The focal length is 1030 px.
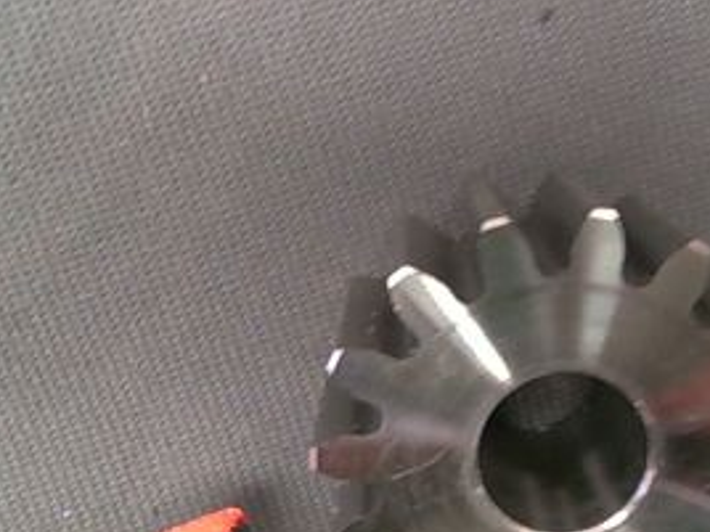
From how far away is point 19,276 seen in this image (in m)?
0.107

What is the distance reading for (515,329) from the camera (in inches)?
3.51

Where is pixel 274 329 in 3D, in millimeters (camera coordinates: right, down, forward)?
(-8, 7, 107)

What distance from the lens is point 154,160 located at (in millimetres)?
104

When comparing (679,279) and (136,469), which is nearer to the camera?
(679,279)

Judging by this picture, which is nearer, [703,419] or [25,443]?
[703,419]

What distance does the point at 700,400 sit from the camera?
0.090m

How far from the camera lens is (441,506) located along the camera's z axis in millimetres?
93

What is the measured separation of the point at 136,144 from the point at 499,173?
0.035 m

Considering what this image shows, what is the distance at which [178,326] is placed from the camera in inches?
4.24

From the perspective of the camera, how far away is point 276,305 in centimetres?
10.7

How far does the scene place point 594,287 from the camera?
0.088m

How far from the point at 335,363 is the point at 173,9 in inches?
1.46

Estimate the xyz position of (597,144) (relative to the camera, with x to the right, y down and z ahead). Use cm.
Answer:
(2.5, -1.2, 10.3)

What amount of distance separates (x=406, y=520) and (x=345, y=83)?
0.042 meters

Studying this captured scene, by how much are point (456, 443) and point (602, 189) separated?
0.031 metres

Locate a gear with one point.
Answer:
(555,430)

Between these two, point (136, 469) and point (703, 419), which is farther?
point (136, 469)
